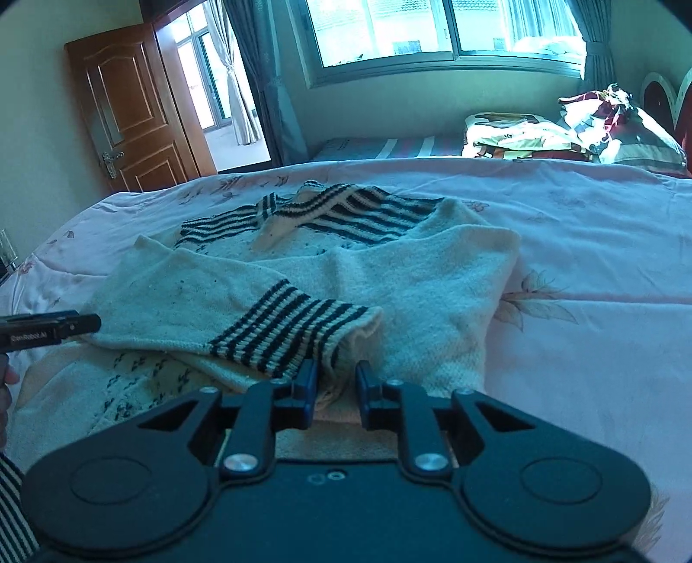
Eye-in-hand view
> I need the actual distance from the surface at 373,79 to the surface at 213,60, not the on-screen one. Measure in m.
2.97 meters
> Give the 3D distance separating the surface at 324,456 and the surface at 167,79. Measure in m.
2.80 meters
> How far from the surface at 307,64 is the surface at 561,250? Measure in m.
2.00 meters
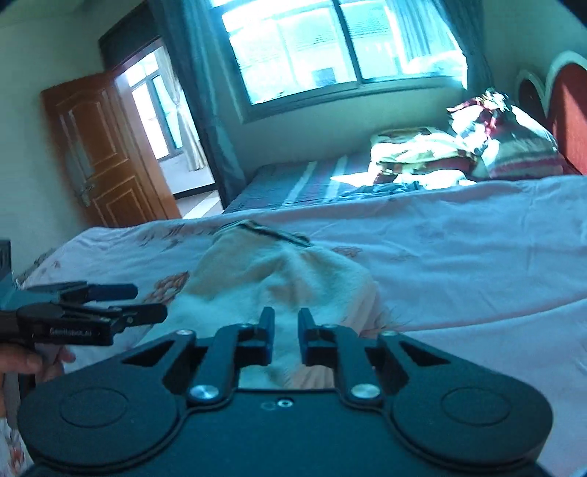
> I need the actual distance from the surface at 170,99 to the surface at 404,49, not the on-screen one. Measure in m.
3.39 meters
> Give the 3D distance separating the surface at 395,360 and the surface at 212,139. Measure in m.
2.04 meters
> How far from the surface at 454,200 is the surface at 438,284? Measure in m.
0.20 meters
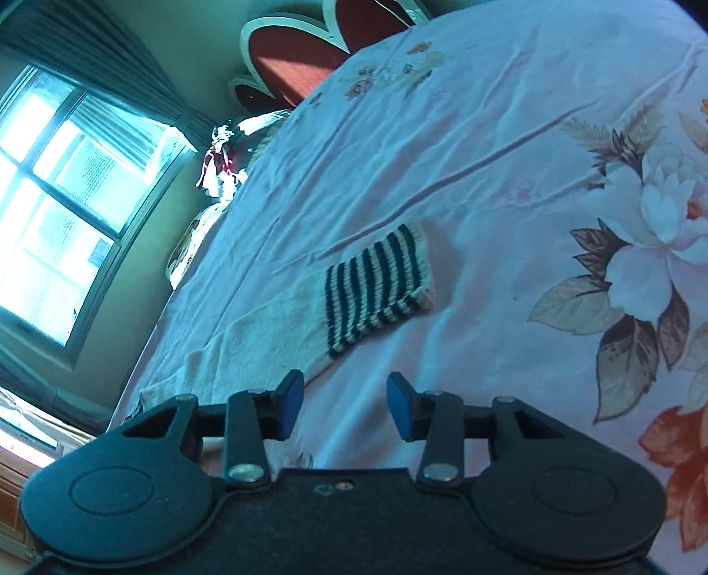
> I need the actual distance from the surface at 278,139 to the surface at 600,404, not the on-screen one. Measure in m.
0.63 meters
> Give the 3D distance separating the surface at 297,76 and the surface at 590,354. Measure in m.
1.62 meters
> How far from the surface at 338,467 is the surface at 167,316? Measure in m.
0.48 meters
